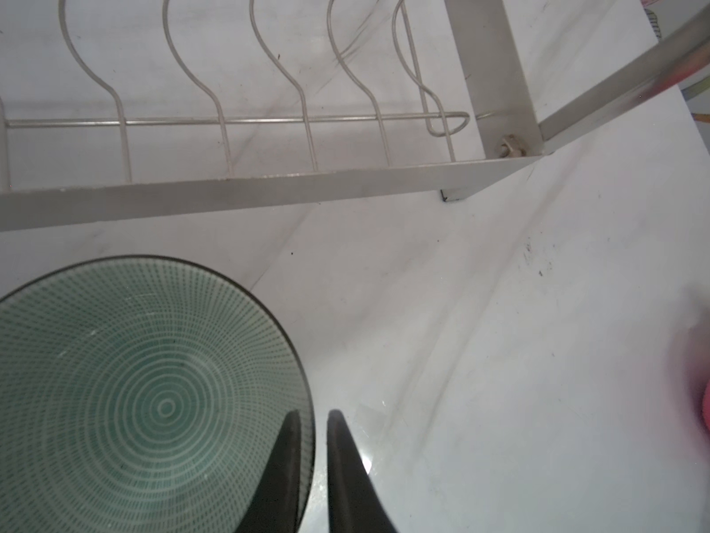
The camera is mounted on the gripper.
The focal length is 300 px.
Relative to the gripper, the green ringed bowl at 101,397 is on the left.
The along-axis distance from the fingertips to the green ringed bowl at 101,397 works out to 2 cm.
